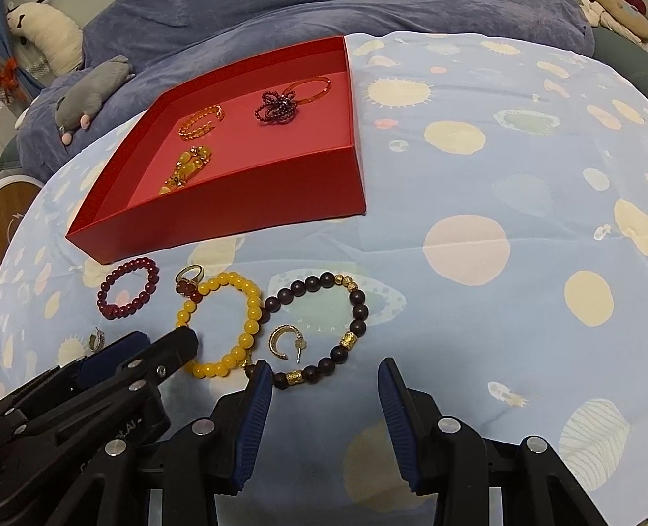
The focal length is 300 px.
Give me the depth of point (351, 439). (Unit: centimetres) 11.6 centimetres
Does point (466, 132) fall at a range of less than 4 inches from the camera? no
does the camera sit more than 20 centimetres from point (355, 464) no
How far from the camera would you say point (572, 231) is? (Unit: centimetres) 14.0 centimetres
